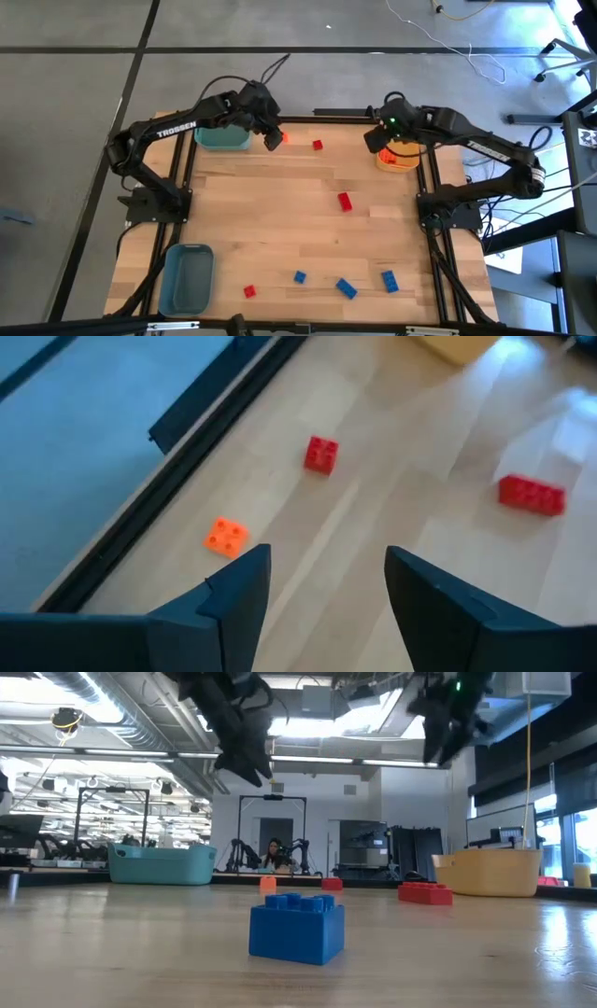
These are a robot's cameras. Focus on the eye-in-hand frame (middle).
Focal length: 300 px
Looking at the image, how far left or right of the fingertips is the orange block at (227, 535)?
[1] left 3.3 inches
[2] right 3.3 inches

1

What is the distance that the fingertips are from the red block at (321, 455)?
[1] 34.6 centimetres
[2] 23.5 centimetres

2

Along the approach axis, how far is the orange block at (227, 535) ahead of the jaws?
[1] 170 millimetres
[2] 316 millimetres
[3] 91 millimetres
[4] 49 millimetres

1

